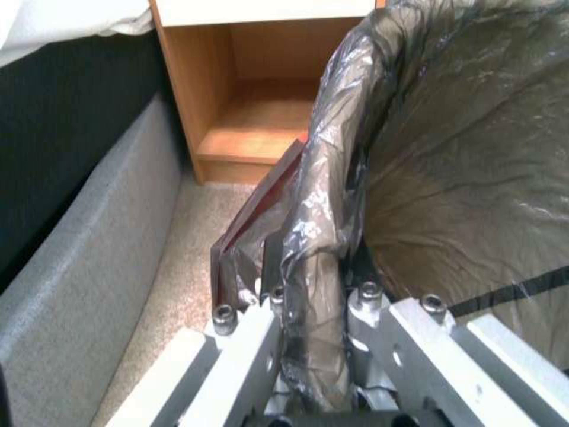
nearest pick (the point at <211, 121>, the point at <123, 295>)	the point at <123, 295>
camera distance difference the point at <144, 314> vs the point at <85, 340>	12.7 cm
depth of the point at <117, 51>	45.5 cm
